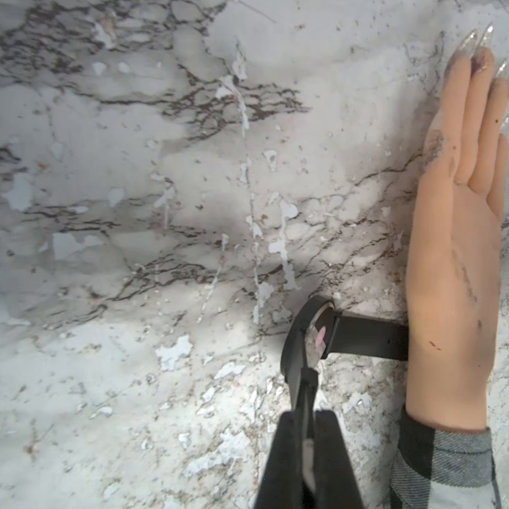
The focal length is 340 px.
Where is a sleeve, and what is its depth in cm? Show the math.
Location: (442, 476)
Edge pixels: (392, 469), (494, 469)
Apparent span = 494 - 392 = 102 px
Physical span: about 5.2 cm
Depth = focal length * physical span / apparent span = 340 * 5.2 / 102 = 17.3 cm
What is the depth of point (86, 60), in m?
0.135
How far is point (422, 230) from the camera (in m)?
0.182
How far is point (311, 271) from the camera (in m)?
0.184
